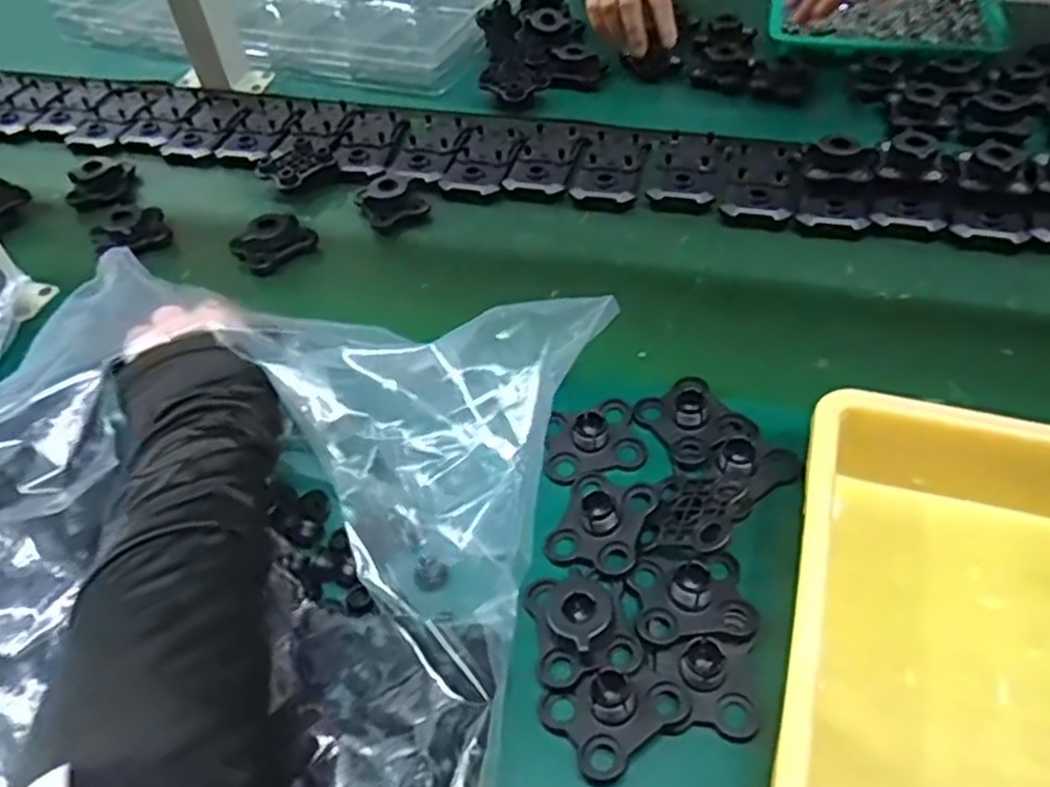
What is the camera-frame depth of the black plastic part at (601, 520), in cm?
42.5
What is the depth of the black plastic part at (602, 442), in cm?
46.5
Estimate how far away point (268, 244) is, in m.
0.609
